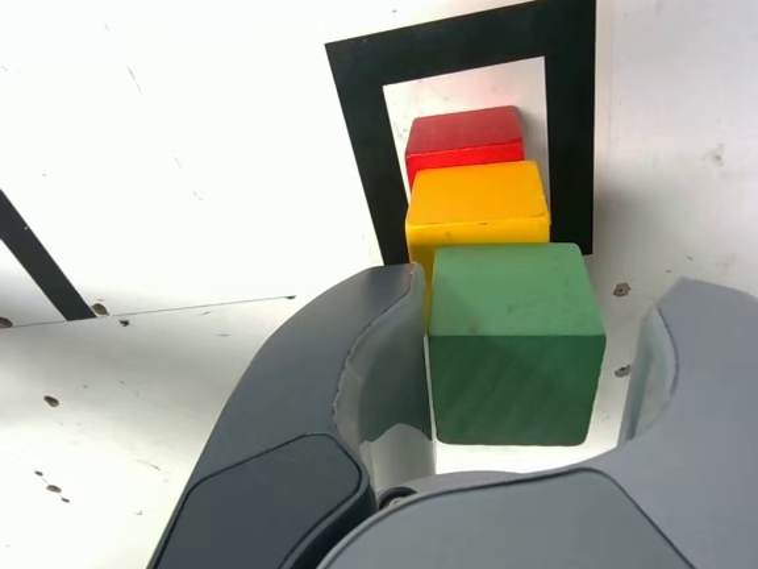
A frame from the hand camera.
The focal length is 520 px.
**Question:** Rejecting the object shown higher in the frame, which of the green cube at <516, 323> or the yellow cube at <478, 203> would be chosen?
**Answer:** the green cube

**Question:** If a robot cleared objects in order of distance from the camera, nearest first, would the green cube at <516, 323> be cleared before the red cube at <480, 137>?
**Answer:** yes

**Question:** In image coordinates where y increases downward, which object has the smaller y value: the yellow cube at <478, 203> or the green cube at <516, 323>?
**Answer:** the yellow cube

